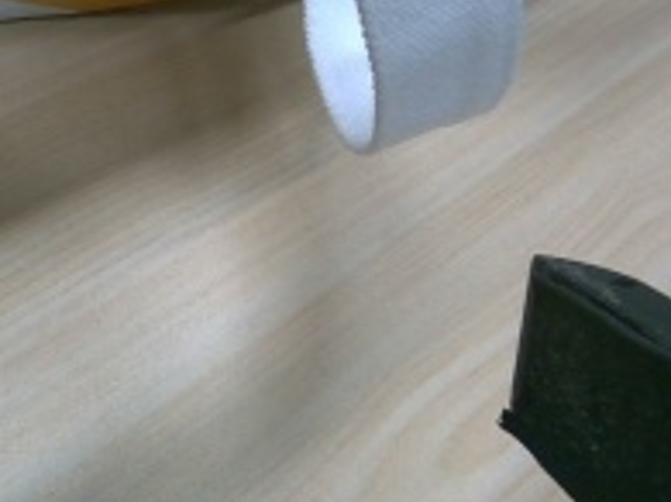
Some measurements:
Pick the farther one: pixel <252, 201> or pixel <655, 379>.
A: pixel <655, 379>
B: pixel <252, 201>
B
Given pixel <111, 462> and pixel <263, 269>, return the one farther from the camera.
A: pixel <263, 269>
B: pixel <111, 462>
A
what is distance of pixel <359, 462> to the camera
A: 0.15m
B: 0.25m
A
For this image, determine the depth of pixel <242, 273>.
A: 0.49m
B: 0.29m
C: 0.17m
C
